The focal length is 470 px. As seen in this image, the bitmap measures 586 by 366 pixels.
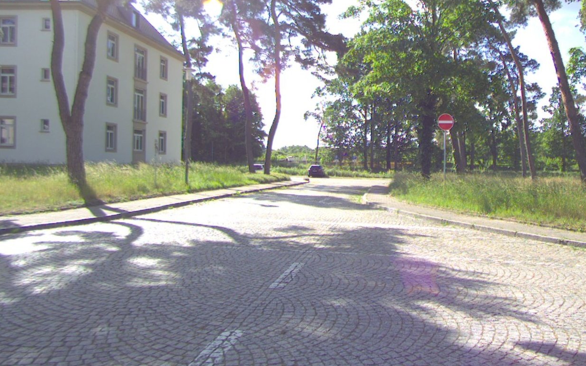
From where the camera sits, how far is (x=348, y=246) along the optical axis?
8.31 m

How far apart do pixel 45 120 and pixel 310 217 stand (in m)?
29.9

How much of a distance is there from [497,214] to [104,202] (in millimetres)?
11658

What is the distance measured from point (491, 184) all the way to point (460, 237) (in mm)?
5771

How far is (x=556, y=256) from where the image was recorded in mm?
7506

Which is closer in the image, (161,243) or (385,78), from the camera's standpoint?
(161,243)

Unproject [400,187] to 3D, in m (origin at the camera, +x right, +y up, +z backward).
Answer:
(4.87, -0.21, -20.78)

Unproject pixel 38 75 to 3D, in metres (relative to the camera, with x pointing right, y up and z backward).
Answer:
(-17.89, 7.42, -36.00)

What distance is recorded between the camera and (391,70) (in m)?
21.7

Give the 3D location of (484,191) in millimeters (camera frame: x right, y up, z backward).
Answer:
(6171, -283, -14325)

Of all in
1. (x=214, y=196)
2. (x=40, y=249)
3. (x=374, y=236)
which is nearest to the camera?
(x=40, y=249)

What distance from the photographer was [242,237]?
9.18 meters

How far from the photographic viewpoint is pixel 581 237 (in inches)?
371

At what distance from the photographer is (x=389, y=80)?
19.8 metres

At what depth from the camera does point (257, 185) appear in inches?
1060

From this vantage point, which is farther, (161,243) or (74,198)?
(74,198)

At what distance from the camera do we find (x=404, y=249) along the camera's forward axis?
26.5 feet

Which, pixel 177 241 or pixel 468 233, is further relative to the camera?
pixel 468 233

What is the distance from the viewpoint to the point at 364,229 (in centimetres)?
1041

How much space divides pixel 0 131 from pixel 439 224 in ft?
120

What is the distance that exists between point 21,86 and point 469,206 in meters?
34.0

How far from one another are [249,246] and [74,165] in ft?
38.1

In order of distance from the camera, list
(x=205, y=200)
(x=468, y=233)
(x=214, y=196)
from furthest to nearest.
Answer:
(x=214, y=196)
(x=205, y=200)
(x=468, y=233)
